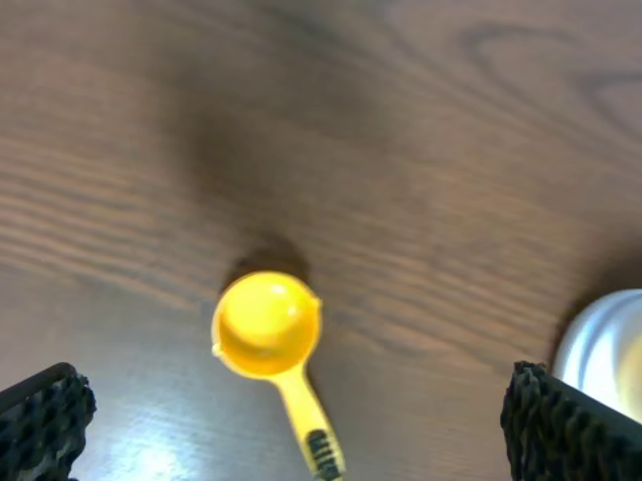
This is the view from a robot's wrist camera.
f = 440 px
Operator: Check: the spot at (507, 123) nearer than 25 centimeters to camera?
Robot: nope
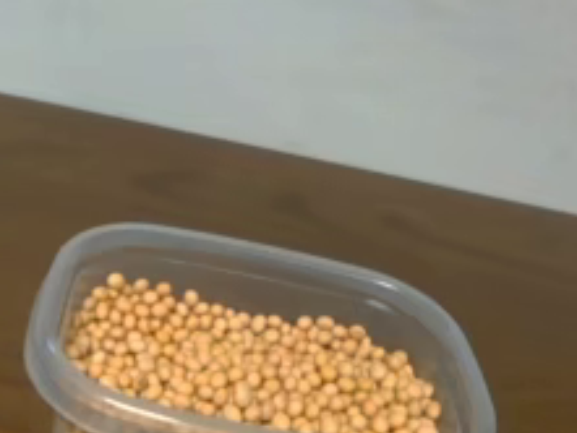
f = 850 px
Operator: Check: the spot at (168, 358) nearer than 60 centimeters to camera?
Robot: yep
